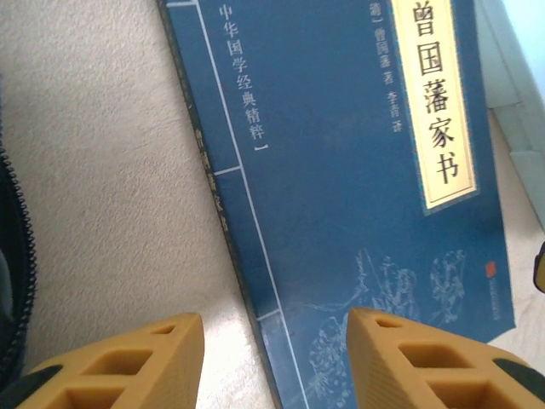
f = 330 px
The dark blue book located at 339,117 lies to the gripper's right.
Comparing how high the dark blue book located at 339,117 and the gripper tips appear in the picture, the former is higher.
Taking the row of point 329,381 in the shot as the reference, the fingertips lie above it.
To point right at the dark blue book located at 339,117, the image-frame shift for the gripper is up.
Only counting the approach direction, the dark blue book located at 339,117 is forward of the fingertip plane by 53 mm.
